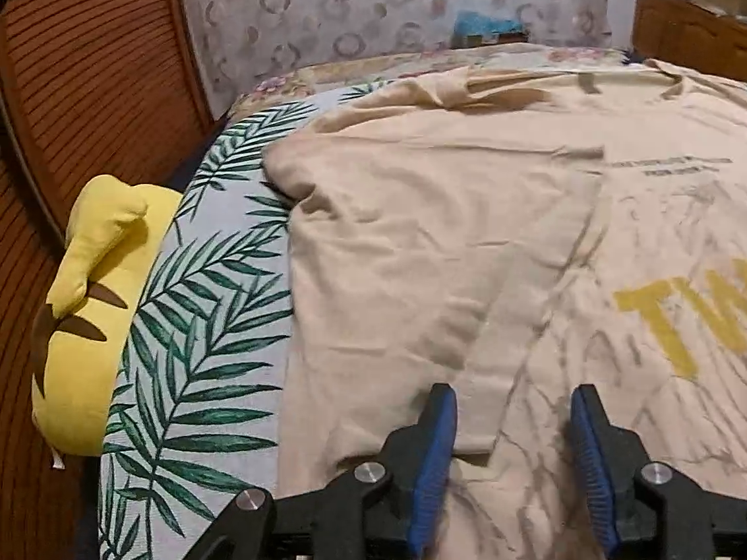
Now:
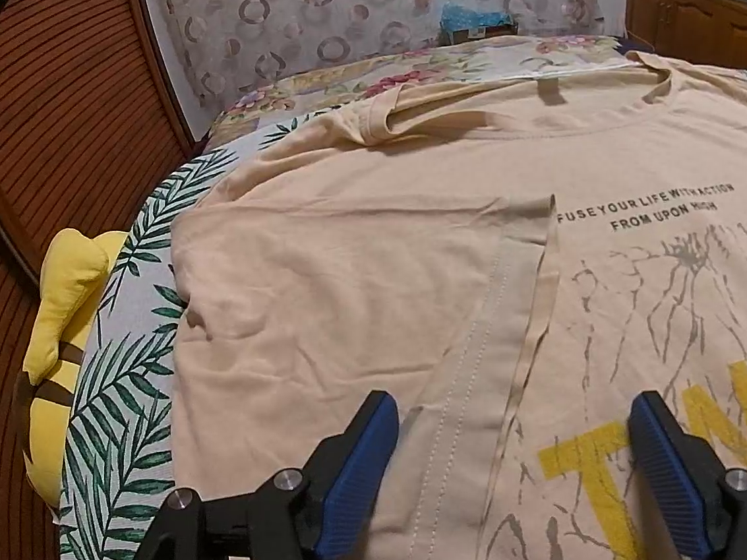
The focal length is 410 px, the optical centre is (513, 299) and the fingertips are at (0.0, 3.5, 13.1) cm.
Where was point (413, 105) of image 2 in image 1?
[483, 81]
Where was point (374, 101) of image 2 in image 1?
[447, 75]
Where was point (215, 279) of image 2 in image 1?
[332, 181]
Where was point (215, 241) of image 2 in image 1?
[321, 159]
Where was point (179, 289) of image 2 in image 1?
[287, 190]
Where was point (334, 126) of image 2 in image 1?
[417, 89]
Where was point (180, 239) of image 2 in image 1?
[283, 157]
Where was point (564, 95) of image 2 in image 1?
[598, 87]
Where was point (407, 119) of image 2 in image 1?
[481, 90]
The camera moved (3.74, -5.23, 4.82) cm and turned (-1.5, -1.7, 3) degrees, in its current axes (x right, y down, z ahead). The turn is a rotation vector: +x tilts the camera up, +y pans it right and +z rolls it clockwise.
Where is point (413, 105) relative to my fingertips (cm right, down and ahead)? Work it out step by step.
Match in image 1: (483, 81)
Lens distortion: too large to triangulate
Estimated depth ≈ 22.8 cm
Right of the camera ≈ -6.2 cm
Down from the camera ≈ -12.0 cm
From the fingertips = (right, down, depth) - fingertips = (-6.2, -12.0, 22.8) - (0.0, 3.5, 13.1) = (-6.2, -15.5, 9.7) cm
Between the fingers? no
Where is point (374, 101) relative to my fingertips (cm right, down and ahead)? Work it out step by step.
Match in image 1: (447, 75)
Lens distortion: too large to triangulate
Estimated depth ≈ 22.4 cm
Right of the camera ≈ -8.7 cm
Down from the camera ≈ -12.4 cm
From the fingertips = (right, down, depth) - fingertips = (-8.7, -12.4, 22.4) - (0.0, 3.5, 13.1) = (-8.7, -15.9, 9.3) cm
Between the fingers? no
